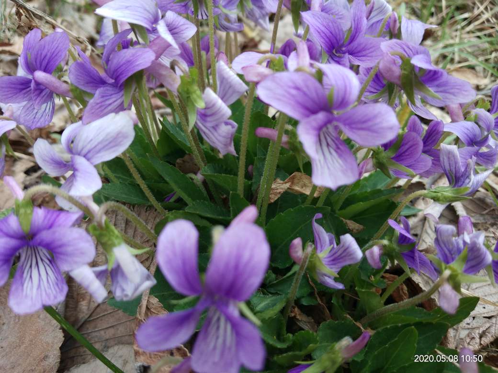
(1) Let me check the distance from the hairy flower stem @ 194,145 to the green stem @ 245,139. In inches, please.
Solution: They're about 0.5 inches apart.
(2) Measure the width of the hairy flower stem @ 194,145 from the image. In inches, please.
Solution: Close to 0.1 inches.
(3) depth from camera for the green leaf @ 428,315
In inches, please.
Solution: Estimated at 6.0 inches.
